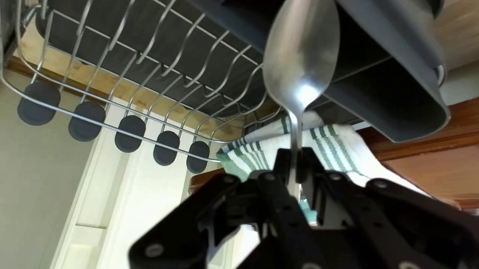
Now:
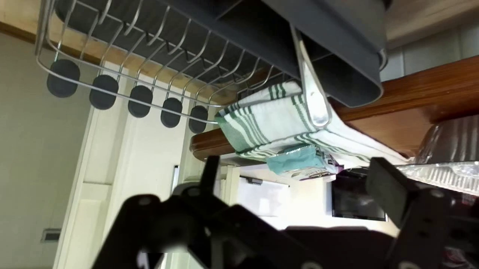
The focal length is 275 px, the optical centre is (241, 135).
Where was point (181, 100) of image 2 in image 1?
[179, 134]
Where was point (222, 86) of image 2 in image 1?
[227, 120]
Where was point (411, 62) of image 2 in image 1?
[450, 93]
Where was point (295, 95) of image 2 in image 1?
[316, 127]
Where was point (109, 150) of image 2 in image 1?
[107, 190]
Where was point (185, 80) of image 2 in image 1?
[185, 112]
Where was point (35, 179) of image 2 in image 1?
[28, 219]
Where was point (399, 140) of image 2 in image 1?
[447, 187]
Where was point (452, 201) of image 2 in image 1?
on the gripper
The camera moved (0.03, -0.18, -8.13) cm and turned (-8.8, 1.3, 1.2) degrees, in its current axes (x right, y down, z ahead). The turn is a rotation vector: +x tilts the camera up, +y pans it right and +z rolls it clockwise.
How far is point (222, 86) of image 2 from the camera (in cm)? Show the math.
Match in image 1: (227, 120)
Lens distortion: small
Corrected for the turn = (227, 120) rotated by (8.8, -1.3, -1.2) degrees = (220, 77)
Shift in y = 77 - 86 = -9 px, too small to triangulate
Depth by eye ≈ 55.9 cm
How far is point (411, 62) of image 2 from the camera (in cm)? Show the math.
Match in image 1: (450, 93)
Lens distortion: small
Corrected for the turn = (450, 93) rotated by (8.8, -1.3, -1.2) degrees = (446, 45)
Shift in x = 446 - 411 = 35 px
Pixels from centre = 446 - 241 = 205 px
Depth = (focal length * move right - pixels from centre * move ahead) / shift = (275 * 0.03 - 205 * (-8.13)) / 35 = (8.25 - (-1666.65)) / 35 = 1674.9 / 35 = 47.9 cm
